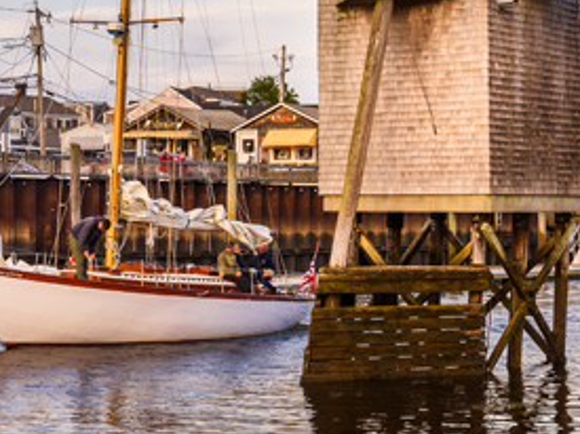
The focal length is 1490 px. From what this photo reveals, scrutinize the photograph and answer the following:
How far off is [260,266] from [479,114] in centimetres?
1305

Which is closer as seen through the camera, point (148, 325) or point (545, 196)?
point (545, 196)

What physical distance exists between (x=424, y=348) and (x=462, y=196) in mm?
2292

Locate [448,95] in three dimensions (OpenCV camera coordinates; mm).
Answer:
(2334, -1789, 21919)

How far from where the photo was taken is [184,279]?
100 ft

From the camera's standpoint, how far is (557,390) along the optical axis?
22.3 meters

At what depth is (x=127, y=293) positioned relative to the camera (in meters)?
29.2

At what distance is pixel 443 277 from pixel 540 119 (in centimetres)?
296

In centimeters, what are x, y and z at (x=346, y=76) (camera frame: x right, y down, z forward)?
(86, -212, 2248)

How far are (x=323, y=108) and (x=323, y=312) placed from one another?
3.51 meters

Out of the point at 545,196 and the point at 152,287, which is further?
the point at 152,287

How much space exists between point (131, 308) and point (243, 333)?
3.43 meters

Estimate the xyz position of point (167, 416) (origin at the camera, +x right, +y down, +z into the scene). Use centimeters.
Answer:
(-166, 270, 2014)

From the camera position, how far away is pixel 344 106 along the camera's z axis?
2258 centimetres

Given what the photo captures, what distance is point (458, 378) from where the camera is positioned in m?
21.8

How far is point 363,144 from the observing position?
70.1 ft

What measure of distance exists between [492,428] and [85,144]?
53.6 metres

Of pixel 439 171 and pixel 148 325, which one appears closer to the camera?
pixel 439 171

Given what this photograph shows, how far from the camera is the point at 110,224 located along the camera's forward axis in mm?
31704

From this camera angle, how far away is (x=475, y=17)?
71.2 feet

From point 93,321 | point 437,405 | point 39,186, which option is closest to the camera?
point 437,405

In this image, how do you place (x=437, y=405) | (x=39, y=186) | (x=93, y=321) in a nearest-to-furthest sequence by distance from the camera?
(x=437, y=405) < (x=93, y=321) < (x=39, y=186)

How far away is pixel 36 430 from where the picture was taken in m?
18.8
